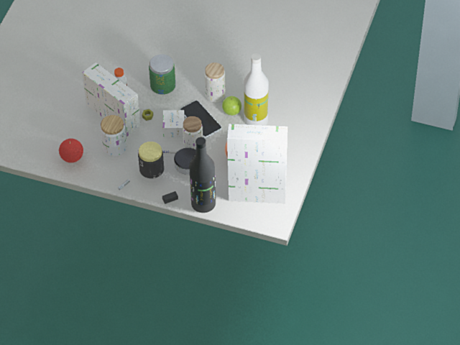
- Is point (x=387, y=338) out past 13 meters from the camera? Answer in JSON.
- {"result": false}
- From this vantage point, how far off is the jar near (x=162, y=74)? (in meters) No need to be exact. Answer in JSON.
- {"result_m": 5.0}
- How far from the camera would you say point (x=104, y=100) is? (in meters) No need to be exact. Answer in JSON.
- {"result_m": 5.0}
- Depth to point (x=105, y=80), please. (in meters) No need to be exact. Answer in JSON.
- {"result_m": 4.9}
- What distance is point (x=228, y=279) from the camera at? (in meters) No need to be exact. Answer in JSON.
- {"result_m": 5.7}
- Compute the norm of the vector from the jar near (x=162, y=74) to point (x=104, y=100). (in meters) No need to be exact. Answer in JSON.
- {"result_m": 0.2}
- camera-to-point (x=182, y=311) minus camera-to-block near (x=169, y=197)? (in meters) No need to be exact. Answer in JSON.
- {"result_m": 0.8}
